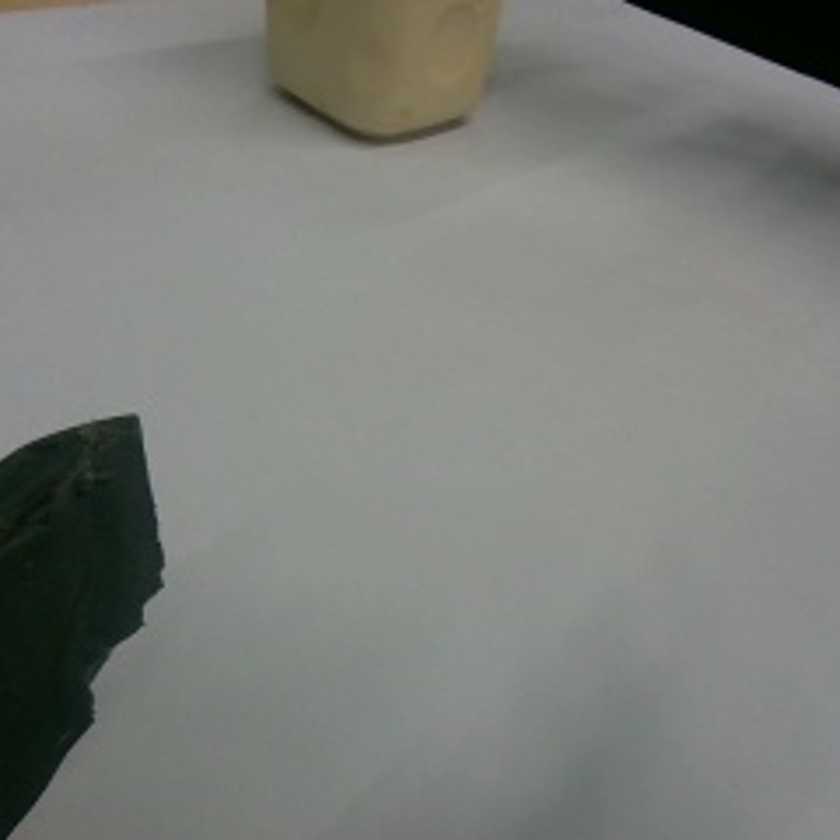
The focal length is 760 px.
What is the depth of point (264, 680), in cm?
15.0
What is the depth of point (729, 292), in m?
0.298
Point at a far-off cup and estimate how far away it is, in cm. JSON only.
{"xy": [386, 61], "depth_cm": 30.4}
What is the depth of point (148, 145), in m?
0.296
